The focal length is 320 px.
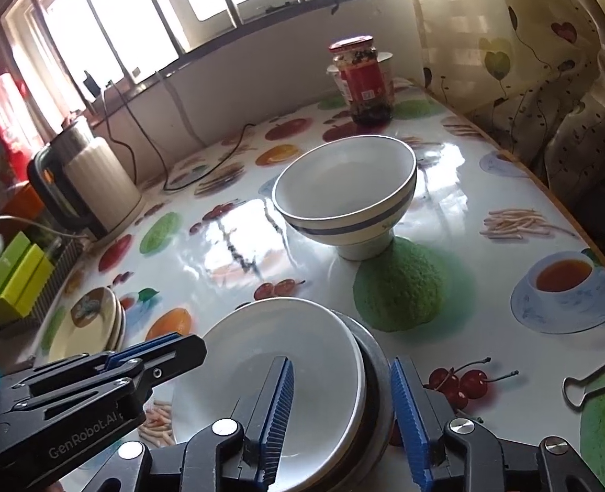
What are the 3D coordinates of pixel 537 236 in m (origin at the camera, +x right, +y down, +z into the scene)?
(0.185, -0.013, 0.206)

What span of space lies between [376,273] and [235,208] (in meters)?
0.235

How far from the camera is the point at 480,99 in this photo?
465mm

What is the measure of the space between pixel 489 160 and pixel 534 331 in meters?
0.206

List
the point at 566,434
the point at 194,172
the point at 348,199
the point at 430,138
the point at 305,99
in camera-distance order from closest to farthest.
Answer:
the point at 566,434, the point at 348,199, the point at 430,138, the point at 194,172, the point at 305,99

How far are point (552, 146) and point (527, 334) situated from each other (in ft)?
1.351

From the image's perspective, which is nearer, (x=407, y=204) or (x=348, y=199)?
(x=407, y=204)

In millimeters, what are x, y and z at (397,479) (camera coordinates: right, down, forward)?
(49, 125, 135)

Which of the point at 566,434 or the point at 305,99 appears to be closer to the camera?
the point at 566,434

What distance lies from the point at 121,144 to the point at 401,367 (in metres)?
0.819

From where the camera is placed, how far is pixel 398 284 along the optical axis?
0.763ft

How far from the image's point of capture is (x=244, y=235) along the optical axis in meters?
0.361

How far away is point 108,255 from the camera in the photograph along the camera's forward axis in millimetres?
509

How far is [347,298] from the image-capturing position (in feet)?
0.793

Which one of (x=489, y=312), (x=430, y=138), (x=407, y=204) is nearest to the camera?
(x=489, y=312)

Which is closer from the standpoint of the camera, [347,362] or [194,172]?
[347,362]

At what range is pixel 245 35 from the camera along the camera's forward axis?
1.851 feet

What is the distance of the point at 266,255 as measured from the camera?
1.050 feet

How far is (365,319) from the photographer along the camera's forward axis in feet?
0.727

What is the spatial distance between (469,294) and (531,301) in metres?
0.046

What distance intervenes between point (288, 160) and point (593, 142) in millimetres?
491

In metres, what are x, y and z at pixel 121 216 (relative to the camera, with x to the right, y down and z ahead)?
(-0.352, -0.065, 0.551)

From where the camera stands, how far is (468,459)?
5.4 centimetres
